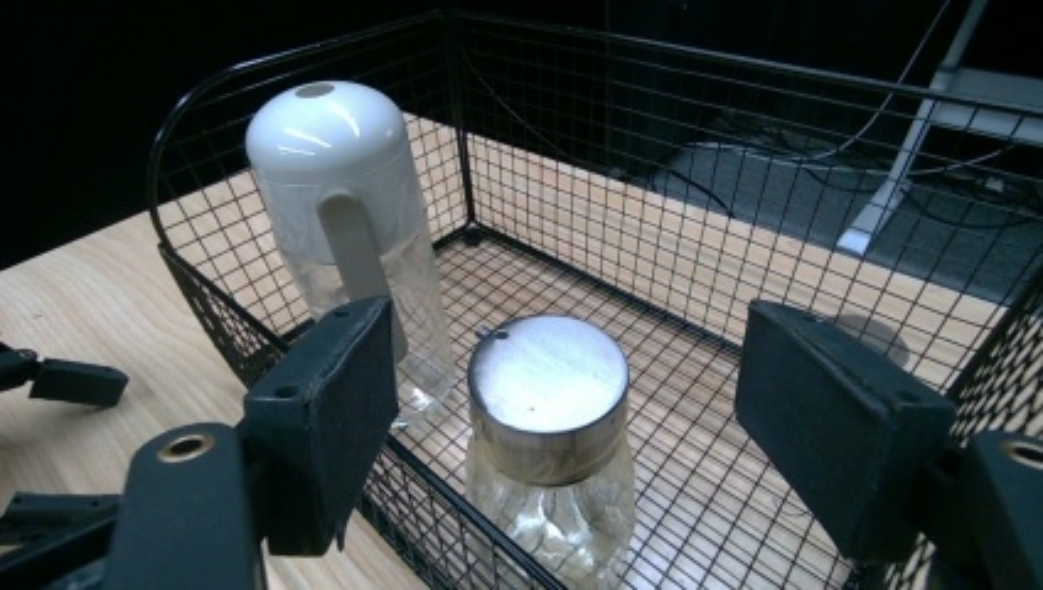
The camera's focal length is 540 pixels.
width (the silver lid) (metres) = 0.04
the jar near [328, 141] observed depth (metres) = 0.18
nearer to lens (the basket / the silver lid) = silver lid
